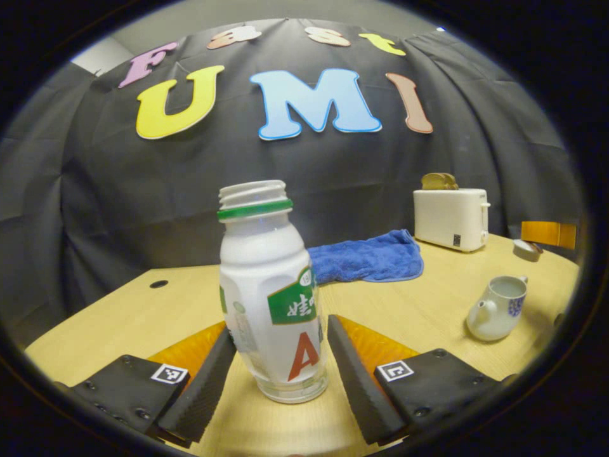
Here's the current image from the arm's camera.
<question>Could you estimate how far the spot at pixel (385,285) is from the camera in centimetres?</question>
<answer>34.4 centimetres</answer>
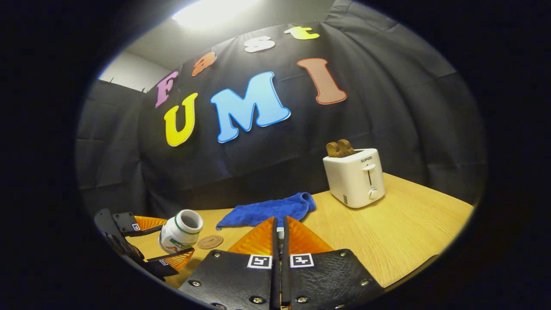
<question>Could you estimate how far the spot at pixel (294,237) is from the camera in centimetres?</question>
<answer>9.5 centimetres</answer>
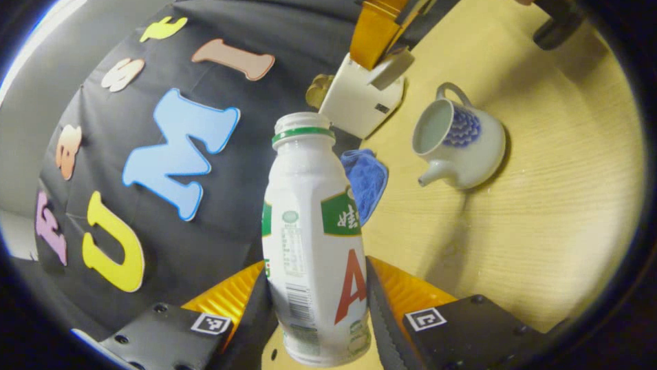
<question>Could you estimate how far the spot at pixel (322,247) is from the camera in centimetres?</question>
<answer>9.9 centimetres</answer>
